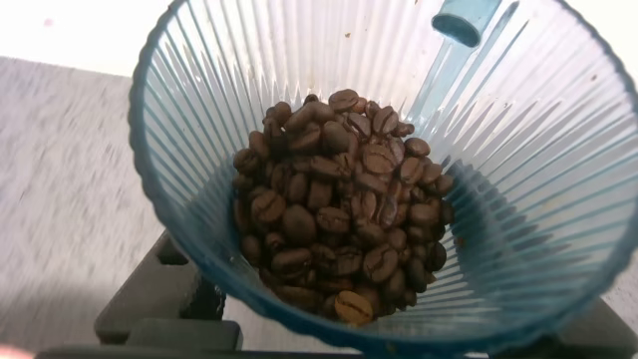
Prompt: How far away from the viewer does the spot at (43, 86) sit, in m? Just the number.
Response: 0.271

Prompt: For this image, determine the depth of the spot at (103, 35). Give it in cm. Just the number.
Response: 27.1

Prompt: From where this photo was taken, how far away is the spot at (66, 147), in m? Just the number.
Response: 0.253

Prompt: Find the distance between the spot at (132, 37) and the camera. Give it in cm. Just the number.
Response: 27.4

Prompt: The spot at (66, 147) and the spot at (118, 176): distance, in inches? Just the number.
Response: 1.8

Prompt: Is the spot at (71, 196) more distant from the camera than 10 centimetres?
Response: yes

